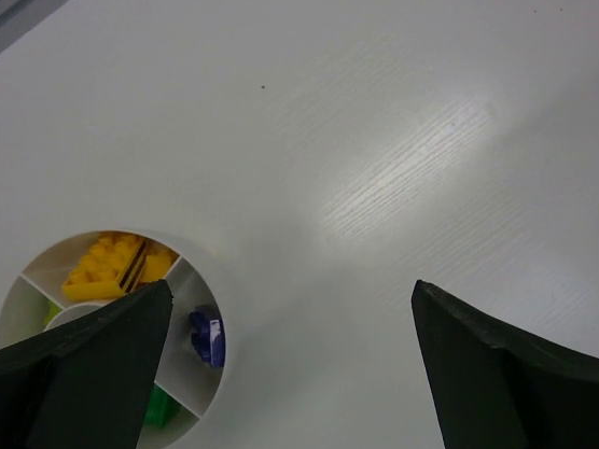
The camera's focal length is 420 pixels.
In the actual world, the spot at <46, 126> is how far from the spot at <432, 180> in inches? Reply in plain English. ~13.1 inches
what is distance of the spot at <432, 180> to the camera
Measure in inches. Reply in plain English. Its depth is about 14.0 inches.
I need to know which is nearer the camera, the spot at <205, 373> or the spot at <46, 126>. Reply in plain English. The spot at <205, 373>.
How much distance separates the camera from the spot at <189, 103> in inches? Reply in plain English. Roughly 14.3 inches.
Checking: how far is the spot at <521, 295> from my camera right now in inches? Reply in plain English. Estimated at 13.8 inches.
